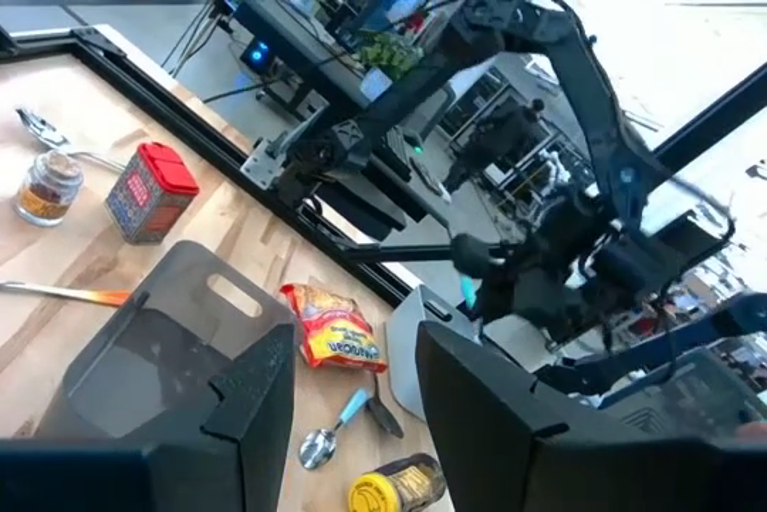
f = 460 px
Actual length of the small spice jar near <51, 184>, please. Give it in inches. 2.6 inches.
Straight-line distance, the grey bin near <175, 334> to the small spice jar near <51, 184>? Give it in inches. 6.5 inches.
